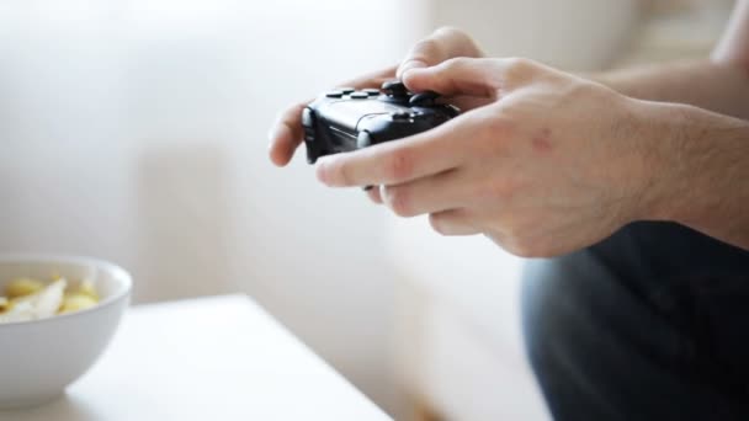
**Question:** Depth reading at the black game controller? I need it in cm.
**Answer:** 86.1

